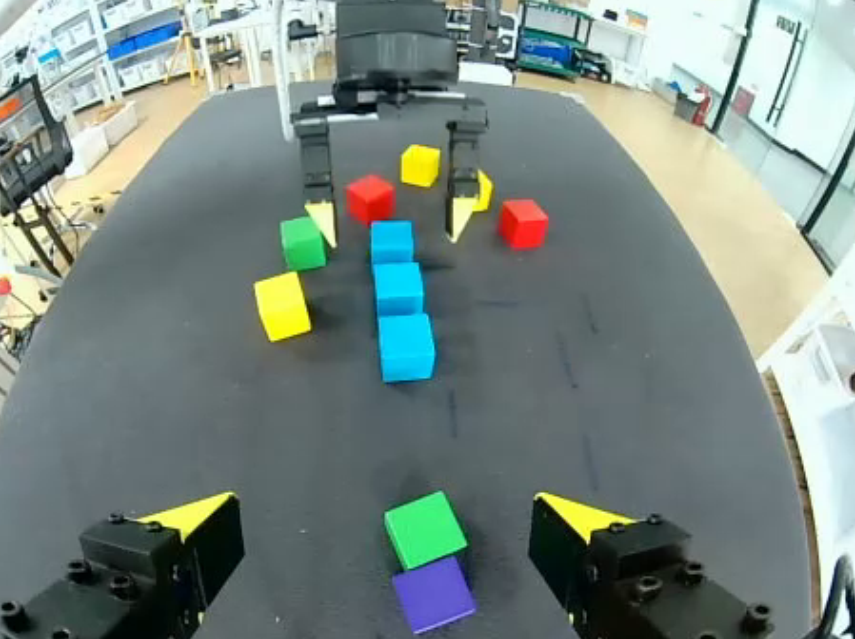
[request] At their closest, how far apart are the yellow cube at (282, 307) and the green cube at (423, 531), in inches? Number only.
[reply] 5.4
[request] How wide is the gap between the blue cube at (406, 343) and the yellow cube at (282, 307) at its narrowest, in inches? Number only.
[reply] 1.9
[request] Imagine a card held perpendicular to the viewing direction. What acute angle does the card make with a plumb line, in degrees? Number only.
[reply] 51
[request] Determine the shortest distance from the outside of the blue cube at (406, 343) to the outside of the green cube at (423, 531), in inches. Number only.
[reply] 3.1
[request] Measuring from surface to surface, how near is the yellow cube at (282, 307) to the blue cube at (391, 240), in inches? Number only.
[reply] 2.2
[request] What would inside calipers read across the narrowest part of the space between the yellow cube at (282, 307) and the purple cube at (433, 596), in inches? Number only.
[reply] 6.5
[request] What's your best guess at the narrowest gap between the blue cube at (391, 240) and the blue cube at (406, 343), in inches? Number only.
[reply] 2.3
